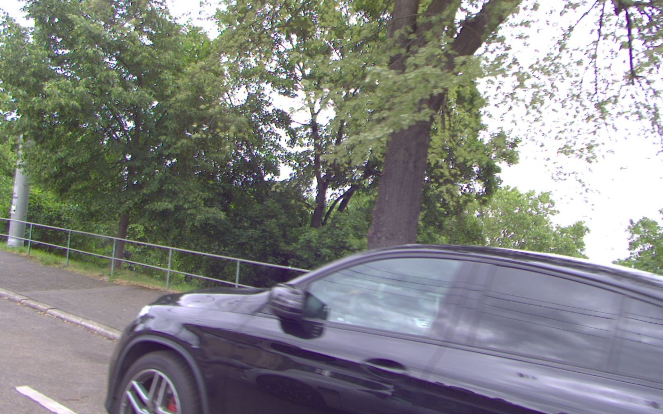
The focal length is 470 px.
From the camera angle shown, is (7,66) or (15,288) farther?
(7,66)

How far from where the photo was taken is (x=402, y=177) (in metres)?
7.49

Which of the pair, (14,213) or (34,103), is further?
(14,213)

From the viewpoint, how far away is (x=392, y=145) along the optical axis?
769 cm

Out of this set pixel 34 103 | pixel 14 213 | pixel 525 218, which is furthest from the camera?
pixel 525 218

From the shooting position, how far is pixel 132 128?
12.7m

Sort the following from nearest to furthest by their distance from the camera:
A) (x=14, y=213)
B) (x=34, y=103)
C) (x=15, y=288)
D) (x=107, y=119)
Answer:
1. (x=15, y=288)
2. (x=34, y=103)
3. (x=107, y=119)
4. (x=14, y=213)

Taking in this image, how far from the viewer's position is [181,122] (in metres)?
11.5

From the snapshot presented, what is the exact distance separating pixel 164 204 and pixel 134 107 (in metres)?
2.29

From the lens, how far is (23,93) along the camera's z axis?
11559 mm

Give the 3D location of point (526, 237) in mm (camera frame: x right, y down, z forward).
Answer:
(18869, 2804, 43863)

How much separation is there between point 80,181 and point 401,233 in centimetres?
889

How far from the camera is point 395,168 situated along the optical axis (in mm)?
7543

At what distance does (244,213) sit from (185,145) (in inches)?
184

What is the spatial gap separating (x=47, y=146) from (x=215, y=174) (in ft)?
16.8

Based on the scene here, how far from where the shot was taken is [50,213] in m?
18.7

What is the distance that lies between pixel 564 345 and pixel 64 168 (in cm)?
1057

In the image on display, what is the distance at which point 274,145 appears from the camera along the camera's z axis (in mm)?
18676

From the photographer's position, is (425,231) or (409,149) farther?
(425,231)

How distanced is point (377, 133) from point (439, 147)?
2.82 m

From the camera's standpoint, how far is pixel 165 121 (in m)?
13.6

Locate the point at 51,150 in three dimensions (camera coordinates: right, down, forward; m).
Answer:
(-6.23, -1.19, 10.90)

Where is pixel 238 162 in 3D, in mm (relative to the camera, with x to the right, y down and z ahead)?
(-3027, -1396, 15772)
